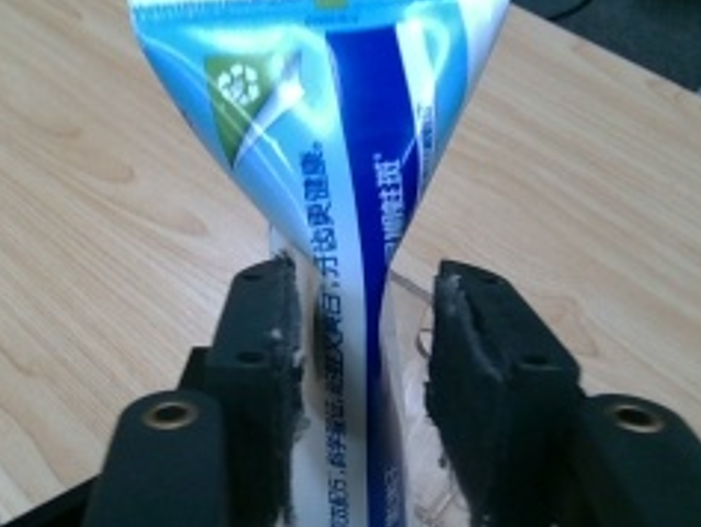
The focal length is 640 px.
Is the distance from the camera to the surface at (107, 105) smaller than the distance from the camera to the blue-and-white toothpaste tube at pixel (353, 161)?
(A) No
(B) Yes
(A)
Is the distance from the camera to the surface at (681, 466) smaller than the distance from the camera to the surface at (533, 185)?
(A) No
(B) Yes
(B)
Is the distance from the camera to the surface at (143, 125) smaller than the distance from the camera to the surface at (158, 327)?
(A) No
(B) Yes
(A)
Is the distance from the camera to the surface at (282, 410) smaller than the distance from the camera to the surface at (483, 176)?
(A) No
(B) Yes
(B)
distance the blue-and-white toothpaste tube at pixel (353, 161) and the surface at (143, 125)
(A) 0.125 m
(B) 0.557 m
(C) 0.264 m
(C)
